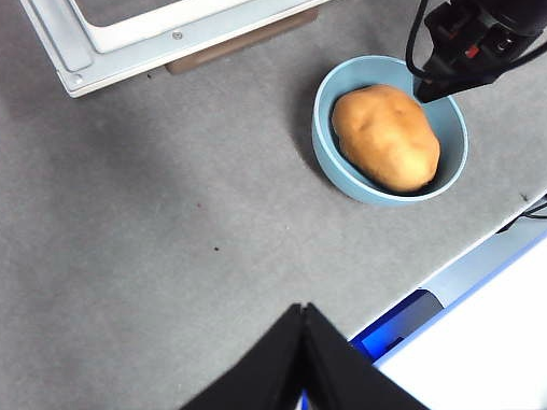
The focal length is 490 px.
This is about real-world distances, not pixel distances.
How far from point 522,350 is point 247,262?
235 millimetres

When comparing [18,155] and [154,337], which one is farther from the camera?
[18,155]

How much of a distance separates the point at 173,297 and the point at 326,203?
0.451ft

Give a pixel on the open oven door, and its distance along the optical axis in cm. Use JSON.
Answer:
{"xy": [198, 17], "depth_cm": 36.7}

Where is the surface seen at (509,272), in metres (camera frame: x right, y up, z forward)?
(0.200, -0.057, 0.403)

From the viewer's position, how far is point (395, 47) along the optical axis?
0.440 m

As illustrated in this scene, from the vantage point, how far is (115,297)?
34.9 centimetres

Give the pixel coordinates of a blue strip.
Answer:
[396, 323]

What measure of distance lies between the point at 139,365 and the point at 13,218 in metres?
0.135

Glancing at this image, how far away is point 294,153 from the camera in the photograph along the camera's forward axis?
399 mm

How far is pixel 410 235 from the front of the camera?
0.393 metres

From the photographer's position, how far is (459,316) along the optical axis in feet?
1.273

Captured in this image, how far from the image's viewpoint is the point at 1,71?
383 millimetres

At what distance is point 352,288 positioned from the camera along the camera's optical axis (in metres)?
0.374

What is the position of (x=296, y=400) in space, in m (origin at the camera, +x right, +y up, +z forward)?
(0.005, -0.044, 0.108)

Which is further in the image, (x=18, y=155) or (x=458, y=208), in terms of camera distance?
(x=458, y=208)

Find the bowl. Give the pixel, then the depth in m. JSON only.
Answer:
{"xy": [344, 181], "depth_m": 0.368}

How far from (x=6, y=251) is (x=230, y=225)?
0.503ft

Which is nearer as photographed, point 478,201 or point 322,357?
point 322,357

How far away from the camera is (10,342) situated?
33.2 centimetres
